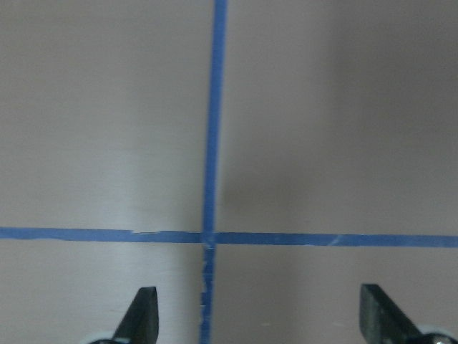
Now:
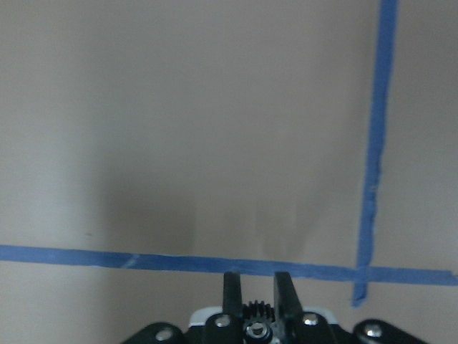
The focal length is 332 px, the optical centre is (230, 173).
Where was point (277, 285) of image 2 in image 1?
on the gripper
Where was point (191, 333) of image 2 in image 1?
on the gripper
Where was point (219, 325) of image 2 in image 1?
on the gripper
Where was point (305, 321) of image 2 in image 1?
on the gripper
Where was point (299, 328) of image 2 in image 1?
on the gripper
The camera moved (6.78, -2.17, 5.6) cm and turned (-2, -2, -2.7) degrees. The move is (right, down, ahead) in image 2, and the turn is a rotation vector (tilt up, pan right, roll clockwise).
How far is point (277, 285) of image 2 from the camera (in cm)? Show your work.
Same point in image 1: it moves with the camera, so can't triangulate
Estimated depth ≈ 14.5 cm
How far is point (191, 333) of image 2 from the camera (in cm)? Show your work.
Same point in image 1: it moves with the camera, so can't triangulate
Estimated depth ≈ 11.5 cm
